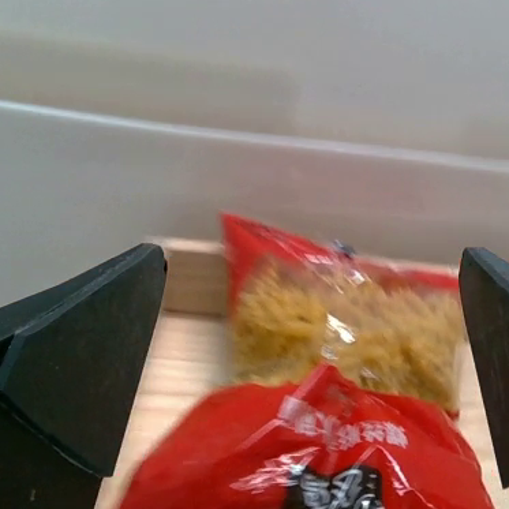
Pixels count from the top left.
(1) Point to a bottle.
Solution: no bottle visible
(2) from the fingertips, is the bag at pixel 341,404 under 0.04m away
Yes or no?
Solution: no
